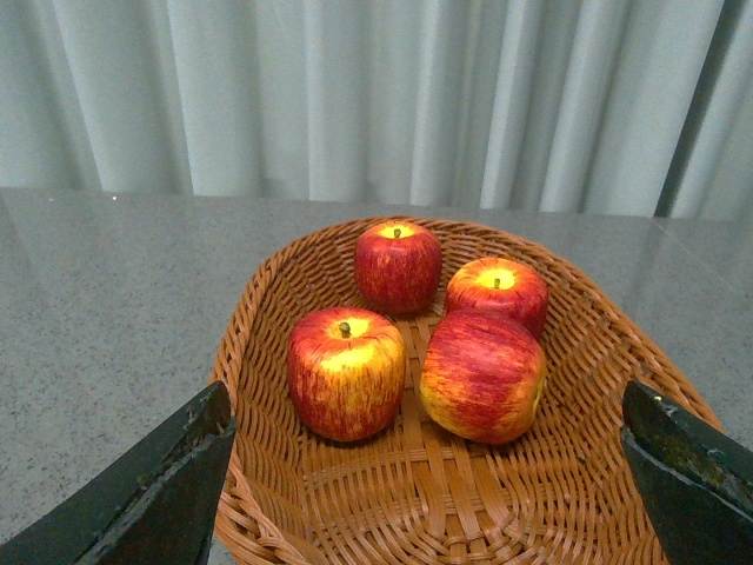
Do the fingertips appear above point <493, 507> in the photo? Yes.
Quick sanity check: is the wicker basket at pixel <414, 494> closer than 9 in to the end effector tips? yes
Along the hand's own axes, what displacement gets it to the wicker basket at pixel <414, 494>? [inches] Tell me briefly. Go 0.4 in right, 5.5 in down and 3.0 in forward.
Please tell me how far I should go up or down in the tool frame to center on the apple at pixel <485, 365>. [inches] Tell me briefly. Go 3.2 in down.
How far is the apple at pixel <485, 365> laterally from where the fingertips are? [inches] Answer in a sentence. In the left-right direction, the apple at pixel <485, 365> is displaced from the claw by 1.8 in right.
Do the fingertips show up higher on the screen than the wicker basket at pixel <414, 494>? Yes.
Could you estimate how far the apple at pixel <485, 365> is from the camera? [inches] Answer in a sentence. From the lens, the apple at pixel <485, 365> is about 9.3 in away.
